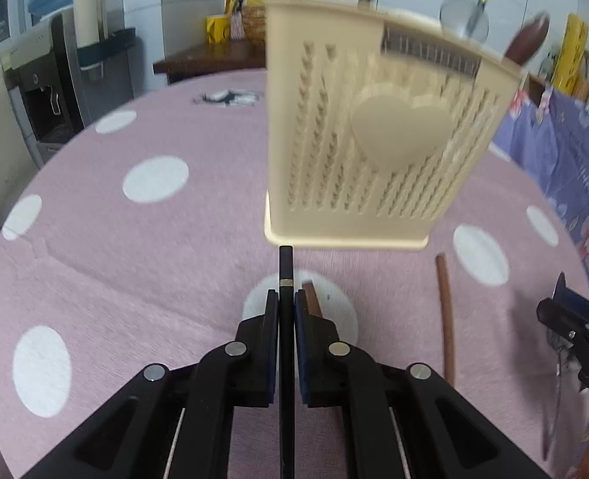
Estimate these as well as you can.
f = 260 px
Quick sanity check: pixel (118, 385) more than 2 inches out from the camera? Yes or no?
yes
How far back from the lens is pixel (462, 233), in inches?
8.4 inches.
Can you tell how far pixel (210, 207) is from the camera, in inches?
About 8.1 inches from the camera.
